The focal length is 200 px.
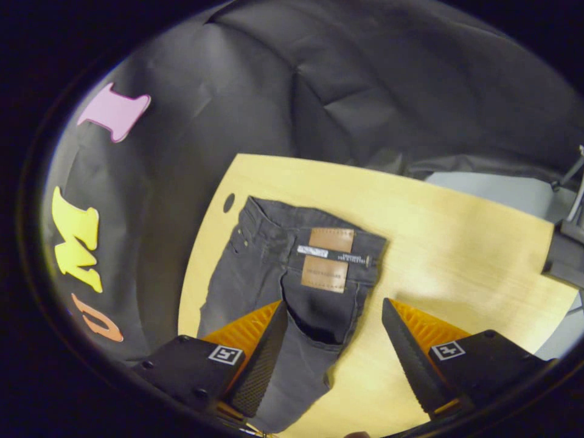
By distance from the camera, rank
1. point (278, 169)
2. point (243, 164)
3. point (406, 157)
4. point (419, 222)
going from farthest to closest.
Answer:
point (406, 157)
point (243, 164)
point (278, 169)
point (419, 222)

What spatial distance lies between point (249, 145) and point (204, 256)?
44.2 centimetres

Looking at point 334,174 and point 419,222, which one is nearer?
point 419,222

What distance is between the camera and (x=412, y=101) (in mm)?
544

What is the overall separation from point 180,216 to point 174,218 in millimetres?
26

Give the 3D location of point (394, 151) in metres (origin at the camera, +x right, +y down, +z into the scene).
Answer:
(0.515, -0.411, 0.856)

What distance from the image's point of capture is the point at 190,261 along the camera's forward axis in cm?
63.3

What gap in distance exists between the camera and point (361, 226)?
0.206 meters

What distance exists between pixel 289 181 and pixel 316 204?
0.097 metres

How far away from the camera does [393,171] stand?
3.141ft

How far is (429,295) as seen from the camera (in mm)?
129

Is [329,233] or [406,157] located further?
[406,157]

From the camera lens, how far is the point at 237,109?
0.550 metres

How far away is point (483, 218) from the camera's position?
0.365 feet

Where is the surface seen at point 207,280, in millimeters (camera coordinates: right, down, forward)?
(-238, 182, 474)

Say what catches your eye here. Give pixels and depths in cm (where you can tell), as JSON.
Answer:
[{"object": "dark grey jeans", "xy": [281, 267]}, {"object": "wooden table", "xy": [458, 243], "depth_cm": 12.4}, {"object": "stand", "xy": [570, 255]}]

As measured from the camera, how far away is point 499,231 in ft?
0.317

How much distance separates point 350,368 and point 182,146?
27.82 inches
